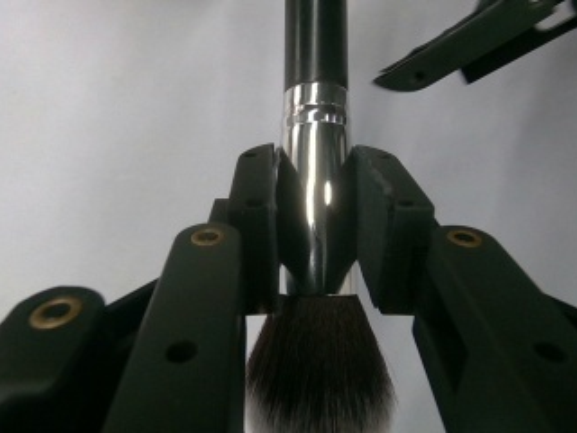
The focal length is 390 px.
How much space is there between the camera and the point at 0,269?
0.18 m

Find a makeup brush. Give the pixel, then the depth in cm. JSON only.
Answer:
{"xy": [316, 40], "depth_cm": 9.0}

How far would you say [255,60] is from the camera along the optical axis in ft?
0.62

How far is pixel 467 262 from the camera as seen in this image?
0.209 feet

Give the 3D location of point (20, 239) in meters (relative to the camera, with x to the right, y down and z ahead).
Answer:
(-0.128, 0.011, 0.187)

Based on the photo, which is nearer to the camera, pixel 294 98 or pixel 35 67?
pixel 294 98

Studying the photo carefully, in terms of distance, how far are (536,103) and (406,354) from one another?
0.12m

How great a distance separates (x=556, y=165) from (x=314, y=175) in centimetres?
13.8

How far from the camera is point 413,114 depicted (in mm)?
177

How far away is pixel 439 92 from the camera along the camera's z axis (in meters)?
0.18

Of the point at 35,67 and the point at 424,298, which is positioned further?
the point at 35,67

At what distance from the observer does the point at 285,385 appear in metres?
0.07

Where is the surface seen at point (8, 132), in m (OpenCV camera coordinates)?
(-0.142, -0.042, 0.198)

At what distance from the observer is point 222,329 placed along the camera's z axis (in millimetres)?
52

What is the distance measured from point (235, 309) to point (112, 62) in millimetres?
188

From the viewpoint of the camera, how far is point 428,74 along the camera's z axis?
9.7 cm
